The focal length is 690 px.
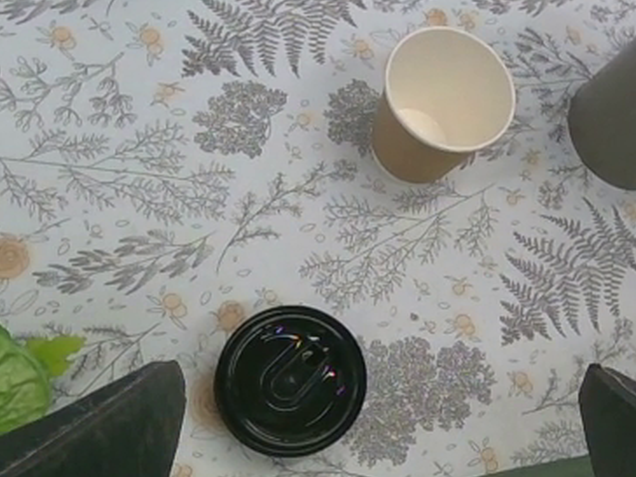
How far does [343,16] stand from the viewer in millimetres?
549

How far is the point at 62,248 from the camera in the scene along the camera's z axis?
45.5 cm

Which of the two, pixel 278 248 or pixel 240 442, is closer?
pixel 240 442

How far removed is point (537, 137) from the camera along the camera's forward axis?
54.9cm

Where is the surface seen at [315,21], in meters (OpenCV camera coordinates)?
(-0.001, -0.165, 0.543)

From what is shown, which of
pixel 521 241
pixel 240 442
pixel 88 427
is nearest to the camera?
pixel 88 427

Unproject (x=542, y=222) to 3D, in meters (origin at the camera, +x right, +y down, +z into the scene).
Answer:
(0.176, -0.012, 0.525)

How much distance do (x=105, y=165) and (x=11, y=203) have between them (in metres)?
0.06

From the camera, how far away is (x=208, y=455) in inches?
16.91

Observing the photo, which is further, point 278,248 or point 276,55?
point 276,55

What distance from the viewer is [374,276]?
486 mm

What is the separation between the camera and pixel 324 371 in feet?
1.37

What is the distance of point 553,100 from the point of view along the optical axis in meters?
0.56

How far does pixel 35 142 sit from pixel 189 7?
149mm

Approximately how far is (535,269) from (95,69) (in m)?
0.35

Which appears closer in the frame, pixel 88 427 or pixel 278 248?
pixel 88 427

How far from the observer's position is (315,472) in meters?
0.44

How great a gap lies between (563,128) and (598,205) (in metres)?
0.07

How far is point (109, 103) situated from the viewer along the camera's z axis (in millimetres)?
492

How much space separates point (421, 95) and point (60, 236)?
255mm

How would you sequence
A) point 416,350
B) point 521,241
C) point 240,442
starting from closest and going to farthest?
point 240,442, point 416,350, point 521,241

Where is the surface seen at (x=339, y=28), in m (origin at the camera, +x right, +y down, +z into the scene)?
(0.018, -0.161, 0.545)
